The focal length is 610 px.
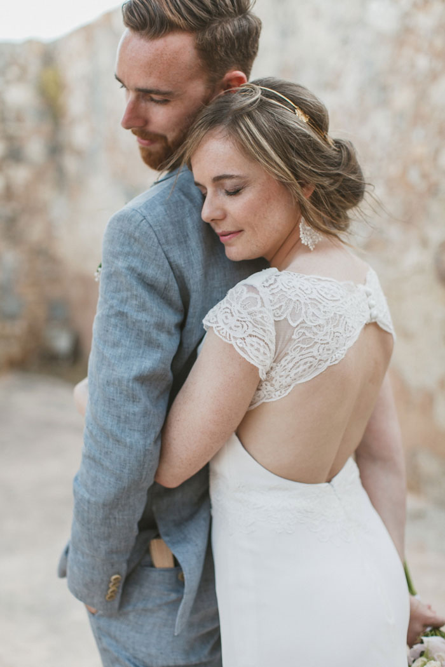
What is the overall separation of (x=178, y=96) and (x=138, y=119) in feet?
0.33

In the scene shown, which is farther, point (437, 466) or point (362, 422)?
point (437, 466)

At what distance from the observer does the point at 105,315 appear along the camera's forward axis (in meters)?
1.12

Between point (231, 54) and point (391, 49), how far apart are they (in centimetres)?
238

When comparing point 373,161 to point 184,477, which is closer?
point 184,477

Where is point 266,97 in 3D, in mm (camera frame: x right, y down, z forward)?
(84, -455, 1172)

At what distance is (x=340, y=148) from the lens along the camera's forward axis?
1.29 m

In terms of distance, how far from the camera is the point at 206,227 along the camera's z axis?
1.25 meters

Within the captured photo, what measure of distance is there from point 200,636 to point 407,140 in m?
2.78

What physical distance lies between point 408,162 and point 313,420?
2537mm

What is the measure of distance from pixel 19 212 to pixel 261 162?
5.53 m

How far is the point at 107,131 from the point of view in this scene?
5625 mm

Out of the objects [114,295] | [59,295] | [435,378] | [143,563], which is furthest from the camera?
[59,295]

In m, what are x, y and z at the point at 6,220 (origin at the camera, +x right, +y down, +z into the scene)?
(-2.17, -1.14, 6.09)

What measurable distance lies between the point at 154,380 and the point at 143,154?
1.91 ft

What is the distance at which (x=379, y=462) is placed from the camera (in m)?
1.54

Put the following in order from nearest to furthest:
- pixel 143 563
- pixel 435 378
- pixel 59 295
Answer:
pixel 143 563 < pixel 435 378 < pixel 59 295

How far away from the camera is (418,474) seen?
348 cm

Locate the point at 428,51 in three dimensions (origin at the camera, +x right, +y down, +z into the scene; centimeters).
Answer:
(105, -144, 311)

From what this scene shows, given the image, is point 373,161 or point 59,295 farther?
point 59,295

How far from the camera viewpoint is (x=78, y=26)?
5688 millimetres

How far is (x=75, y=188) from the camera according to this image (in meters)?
6.18

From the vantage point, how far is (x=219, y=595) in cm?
128
